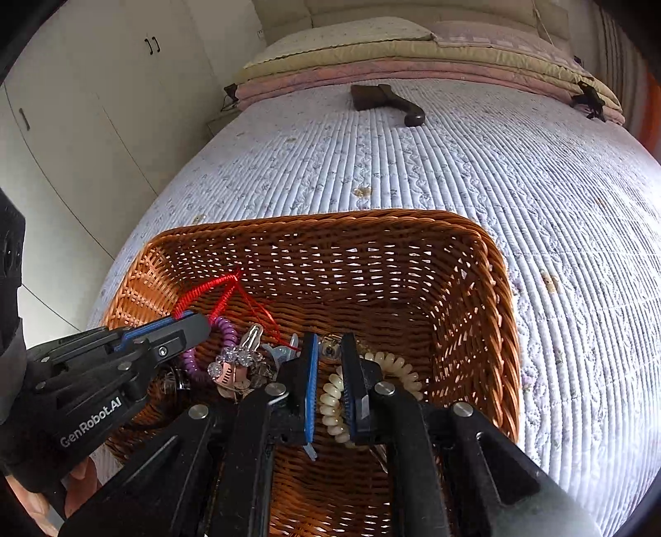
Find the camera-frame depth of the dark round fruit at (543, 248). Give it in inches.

Dark round fruit not visible.

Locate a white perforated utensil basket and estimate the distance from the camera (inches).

Not found.

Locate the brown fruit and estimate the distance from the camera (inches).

Brown fruit not found.

